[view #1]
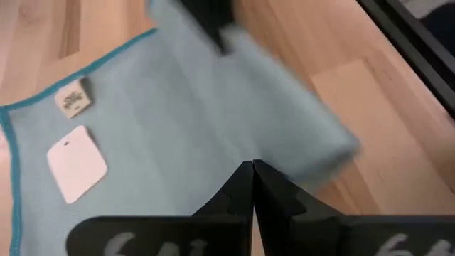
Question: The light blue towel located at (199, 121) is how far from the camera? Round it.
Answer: Approximately 15 centimetres.

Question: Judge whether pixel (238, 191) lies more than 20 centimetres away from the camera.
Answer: no

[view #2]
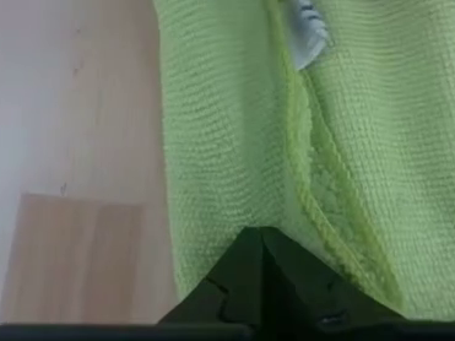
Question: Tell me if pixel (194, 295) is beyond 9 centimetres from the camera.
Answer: no

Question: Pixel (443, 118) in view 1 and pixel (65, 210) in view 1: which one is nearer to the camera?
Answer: Should be pixel (443, 118) in view 1.

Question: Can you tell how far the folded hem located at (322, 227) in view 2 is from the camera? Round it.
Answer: It's 10 centimetres away.

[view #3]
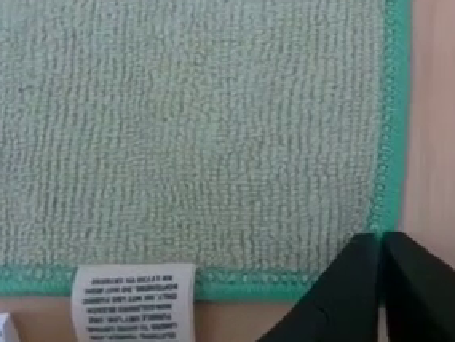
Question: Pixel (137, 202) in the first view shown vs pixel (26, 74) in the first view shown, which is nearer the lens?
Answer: Should be pixel (137, 202) in the first view shown.

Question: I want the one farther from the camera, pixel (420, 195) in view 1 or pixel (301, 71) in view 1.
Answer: Pixel (301, 71) in view 1 is the more distant one.

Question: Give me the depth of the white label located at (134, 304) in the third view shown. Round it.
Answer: Approximately 12 centimetres.

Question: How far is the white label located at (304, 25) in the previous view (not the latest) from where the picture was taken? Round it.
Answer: About 11 centimetres.

